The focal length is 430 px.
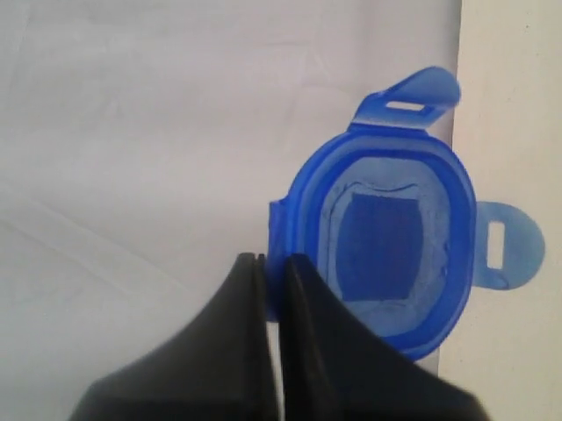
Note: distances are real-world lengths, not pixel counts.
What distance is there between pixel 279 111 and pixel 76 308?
25.3 centimetres

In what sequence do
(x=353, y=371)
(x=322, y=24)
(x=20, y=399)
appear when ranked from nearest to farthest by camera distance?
(x=353, y=371) < (x=20, y=399) < (x=322, y=24)

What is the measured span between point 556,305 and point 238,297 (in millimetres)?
341

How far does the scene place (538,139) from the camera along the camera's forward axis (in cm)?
36.9

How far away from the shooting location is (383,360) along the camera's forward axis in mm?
67

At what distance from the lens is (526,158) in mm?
380

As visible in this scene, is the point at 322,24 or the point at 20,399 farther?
the point at 322,24

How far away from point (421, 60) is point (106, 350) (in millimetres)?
422

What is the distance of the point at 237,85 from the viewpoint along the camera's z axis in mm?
413

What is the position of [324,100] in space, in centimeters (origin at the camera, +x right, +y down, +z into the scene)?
(4.6, -9.2, 43.8)

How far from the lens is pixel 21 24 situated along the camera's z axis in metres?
0.366

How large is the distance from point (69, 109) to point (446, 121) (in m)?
0.383

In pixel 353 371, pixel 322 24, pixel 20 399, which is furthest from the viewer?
pixel 322 24

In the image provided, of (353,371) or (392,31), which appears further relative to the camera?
(392,31)

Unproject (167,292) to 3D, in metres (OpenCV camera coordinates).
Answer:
(-0.101, 0.092, 0.390)

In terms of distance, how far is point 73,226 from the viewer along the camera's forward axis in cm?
37.3

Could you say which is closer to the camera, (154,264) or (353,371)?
(353,371)

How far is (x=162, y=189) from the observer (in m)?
0.393

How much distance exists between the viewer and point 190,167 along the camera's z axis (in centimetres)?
40.0

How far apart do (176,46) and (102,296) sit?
233 millimetres

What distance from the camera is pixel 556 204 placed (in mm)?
348

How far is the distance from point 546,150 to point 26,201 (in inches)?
17.08

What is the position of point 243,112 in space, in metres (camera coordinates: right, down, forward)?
(-0.034, -0.075, 0.415)
